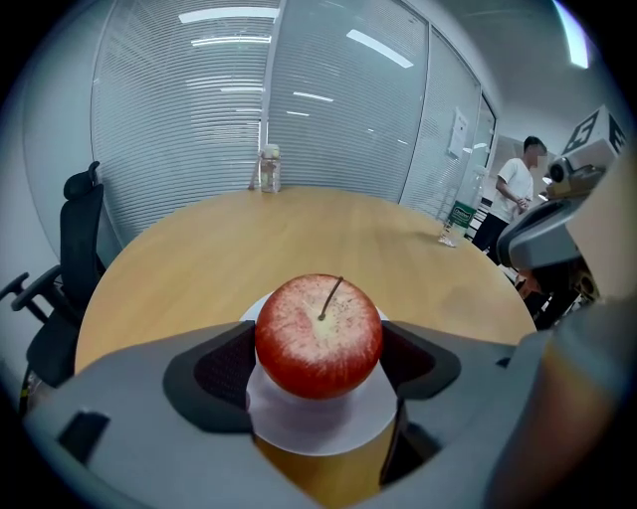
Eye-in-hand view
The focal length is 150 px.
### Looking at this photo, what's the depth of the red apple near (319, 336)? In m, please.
0.074 m

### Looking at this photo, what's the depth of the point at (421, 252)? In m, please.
0.281 m

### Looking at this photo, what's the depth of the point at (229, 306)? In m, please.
0.135 m

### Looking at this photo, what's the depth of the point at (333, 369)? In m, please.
0.065 m

